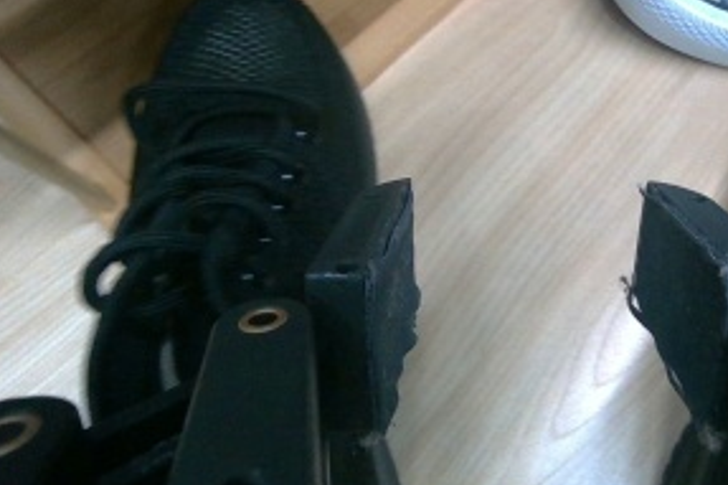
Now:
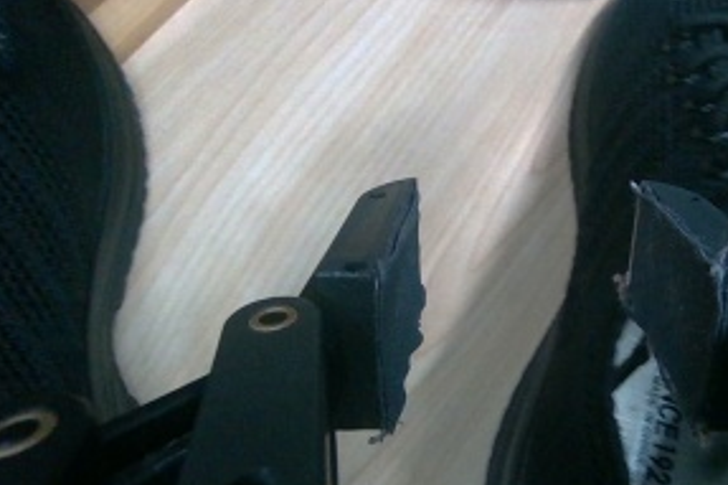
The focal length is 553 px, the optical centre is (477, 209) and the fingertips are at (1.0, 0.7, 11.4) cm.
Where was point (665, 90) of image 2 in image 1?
out of view
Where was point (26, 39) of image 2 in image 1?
[326, 82]
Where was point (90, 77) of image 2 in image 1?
[351, 112]
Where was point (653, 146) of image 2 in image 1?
out of view
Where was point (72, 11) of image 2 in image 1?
[339, 53]
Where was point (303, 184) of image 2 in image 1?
[505, 219]
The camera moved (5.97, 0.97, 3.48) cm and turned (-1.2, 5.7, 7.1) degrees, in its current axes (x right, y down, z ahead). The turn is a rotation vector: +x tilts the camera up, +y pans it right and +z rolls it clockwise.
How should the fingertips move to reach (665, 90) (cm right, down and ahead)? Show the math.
Same point in image 1: out of view, so can't triangulate
Estimated depth ≈ 17.4 cm
Right of the camera = (x - centre x) * depth / focal length = (665 - 477) * 17.4 / 553 = 5.9 cm
Down from the camera = (y - centre y) * depth / focal length = (90 - 209) * 17.4 / 553 = -3.7 cm
From the fingertips = (right, down, depth) - fingertips = (5.9, -3.7, 17.4) - (1.0, 0.7, 11.4) = (4.9, -4.4, 6.0) cm
Between the fingers? no
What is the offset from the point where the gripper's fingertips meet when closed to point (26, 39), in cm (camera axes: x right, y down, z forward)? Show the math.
Same point in image 1: (326, 82)
Lens distortion: small
Without the rotation = (326, 82) rotated by (1.2, -5.7, -7.1) degrees = (248, 89)
Disparity in x = 248 - 26 = 222 px
Pixels from centre = 248 - 477 = -229 px
Depth = (focal length * move right - pixels from centre * move ahead) / disparity = (553 * 5.97 - (-229) * 3.48) / 222 = (3301.41 - (-796.92)) / 222 = 4098.33 / 222 = 18.5 cm
Right of the camera ≈ -15.3 cm
Down from the camera ≈ -5.7 cm
From the fingertips = (right, down, depth) - fingertips = (-15.3, -5.7, 18.5) - (1.0, 0.7, 11.4) = (-16.3, -6.4, 7.1) cm
Between the fingers? no
